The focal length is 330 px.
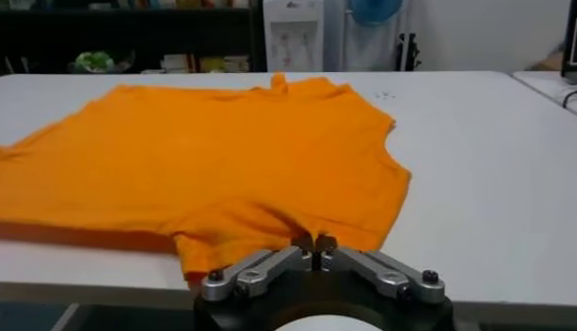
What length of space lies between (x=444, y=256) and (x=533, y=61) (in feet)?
7.300

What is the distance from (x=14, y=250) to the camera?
0.301m

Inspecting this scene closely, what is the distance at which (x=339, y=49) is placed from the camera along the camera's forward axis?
1.925 meters

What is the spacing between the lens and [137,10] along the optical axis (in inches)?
68.80

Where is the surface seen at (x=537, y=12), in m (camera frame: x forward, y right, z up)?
(1.782, 1.396, 0.858)

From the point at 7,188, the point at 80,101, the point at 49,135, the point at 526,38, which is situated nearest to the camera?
the point at 7,188

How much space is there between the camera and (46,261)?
0.287 metres

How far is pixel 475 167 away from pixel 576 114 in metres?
0.270

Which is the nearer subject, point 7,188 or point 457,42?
point 7,188

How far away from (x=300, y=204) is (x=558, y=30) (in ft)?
7.469

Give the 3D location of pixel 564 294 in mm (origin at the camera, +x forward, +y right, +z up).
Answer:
(233, 202, -95)

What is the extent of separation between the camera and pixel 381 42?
1932 millimetres

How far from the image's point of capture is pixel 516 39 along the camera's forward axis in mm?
1856

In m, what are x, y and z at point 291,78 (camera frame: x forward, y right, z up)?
(0.710, 0.007, 0.189)

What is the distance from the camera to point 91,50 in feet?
6.857

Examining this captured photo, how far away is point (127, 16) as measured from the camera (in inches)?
77.65

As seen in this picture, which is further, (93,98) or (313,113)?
(93,98)

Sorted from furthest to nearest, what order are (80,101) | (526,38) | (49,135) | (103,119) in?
(526,38) → (80,101) → (103,119) → (49,135)

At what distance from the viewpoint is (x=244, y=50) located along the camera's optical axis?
6.565 ft

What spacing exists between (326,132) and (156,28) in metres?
1.914

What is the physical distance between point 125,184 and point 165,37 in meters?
1.906

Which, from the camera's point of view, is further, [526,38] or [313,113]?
[526,38]

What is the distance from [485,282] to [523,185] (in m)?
0.162
